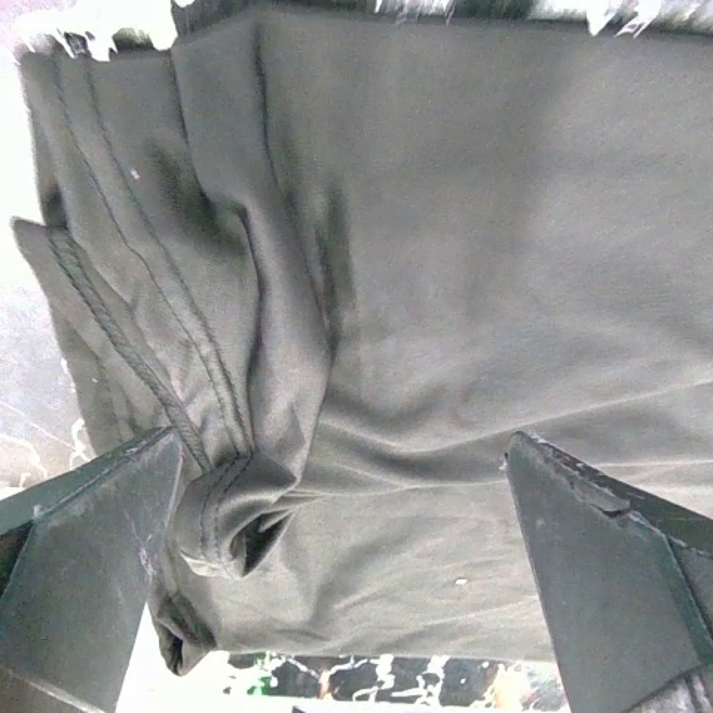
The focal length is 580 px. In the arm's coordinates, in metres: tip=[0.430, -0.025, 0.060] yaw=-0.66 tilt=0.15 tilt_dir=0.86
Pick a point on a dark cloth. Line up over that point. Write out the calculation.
Dark cloth: at (351, 248)
Going straight down, the gripper lands at: (344, 329)
Gap right in the picture ≈ 0.002 m
Gap up in the picture ≈ 0.028 m
Picture right, in the arm's axes = (cos(yaw), sin(yaw)) = (cos(-0.66), sin(-0.66)) = (0.790, -0.613)
Picture up, in the arm's axes = (-sin(yaw), cos(yaw)) = (0.613, 0.790)
Move = gap right × picture right + gap up × picture up = 0.002 × (0.790, -0.613) + 0.028 × (0.613, 0.790) = (0.019, 0.021) m
New position = tip + move = (0.430, -0.025) + (0.019, 0.021) = (0.449, -0.004) m
Distance to move = √(0.019² + 0.021²) = 0.028 m
Lined up already (within 0.02 m)? 0.028 ≥ 0.02, so no
